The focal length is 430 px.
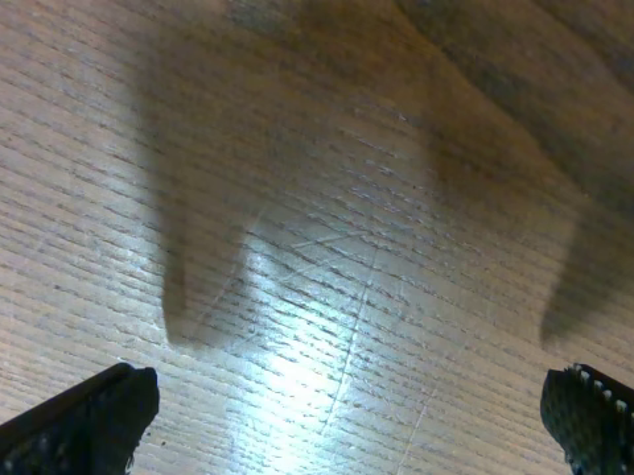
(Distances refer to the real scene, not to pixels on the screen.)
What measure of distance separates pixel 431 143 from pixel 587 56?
0.03 meters

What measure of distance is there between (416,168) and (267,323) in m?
0.05

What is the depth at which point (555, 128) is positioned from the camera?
0.08 metres

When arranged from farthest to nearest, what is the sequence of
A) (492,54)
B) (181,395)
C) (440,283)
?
(181,395), (440,283), (492,54)

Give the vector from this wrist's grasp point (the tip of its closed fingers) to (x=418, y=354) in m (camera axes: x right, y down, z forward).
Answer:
(0.019, -0.004, 0.013)

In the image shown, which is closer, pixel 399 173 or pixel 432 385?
pixel 399 173

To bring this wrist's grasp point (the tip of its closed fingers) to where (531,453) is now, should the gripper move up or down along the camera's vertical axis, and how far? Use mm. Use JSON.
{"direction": "down", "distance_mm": 29}

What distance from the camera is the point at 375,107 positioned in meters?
0.08

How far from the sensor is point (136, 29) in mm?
83

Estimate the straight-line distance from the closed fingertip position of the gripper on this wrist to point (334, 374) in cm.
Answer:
1.8

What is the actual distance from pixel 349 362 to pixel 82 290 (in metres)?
0.07

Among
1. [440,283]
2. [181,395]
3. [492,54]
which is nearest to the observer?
[492,54]

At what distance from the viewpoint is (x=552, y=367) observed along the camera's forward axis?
4.15 inches

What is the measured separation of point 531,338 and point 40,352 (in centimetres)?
12.7

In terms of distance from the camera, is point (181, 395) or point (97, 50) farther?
point (181, 395)

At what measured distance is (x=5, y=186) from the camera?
99 millimetres

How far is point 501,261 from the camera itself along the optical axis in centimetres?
9.5

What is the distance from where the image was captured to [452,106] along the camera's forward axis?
8.3cm

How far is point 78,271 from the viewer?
0.11 m

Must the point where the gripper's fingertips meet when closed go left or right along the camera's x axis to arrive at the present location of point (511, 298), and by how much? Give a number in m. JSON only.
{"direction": "right", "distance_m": 0.040}

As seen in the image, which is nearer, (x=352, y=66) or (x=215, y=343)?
(x=352, y=66)

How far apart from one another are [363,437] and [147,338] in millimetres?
65

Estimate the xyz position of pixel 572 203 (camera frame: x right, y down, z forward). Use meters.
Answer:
(0.055, -0.007, 0.088)

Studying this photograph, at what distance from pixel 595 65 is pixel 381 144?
0.04m

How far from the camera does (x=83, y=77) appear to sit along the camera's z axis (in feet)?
0.29

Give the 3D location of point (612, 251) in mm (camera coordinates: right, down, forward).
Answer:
(67, 3, 91)

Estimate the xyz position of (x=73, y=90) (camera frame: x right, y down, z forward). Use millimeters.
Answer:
(-48, -29, 89)
